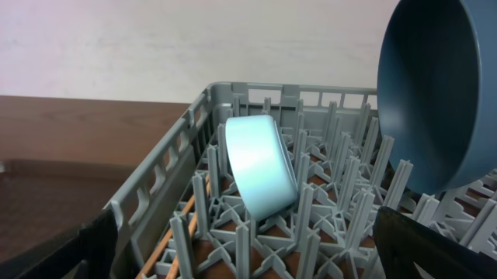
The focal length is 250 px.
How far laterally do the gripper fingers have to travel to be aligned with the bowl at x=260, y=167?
0.5 inches to the right
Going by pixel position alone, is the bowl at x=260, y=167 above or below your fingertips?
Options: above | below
above
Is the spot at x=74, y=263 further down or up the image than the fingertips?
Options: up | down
down
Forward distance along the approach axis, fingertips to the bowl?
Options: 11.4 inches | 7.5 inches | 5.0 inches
5.0 inches
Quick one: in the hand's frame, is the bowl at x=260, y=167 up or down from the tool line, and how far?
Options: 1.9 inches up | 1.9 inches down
1.9 inches down
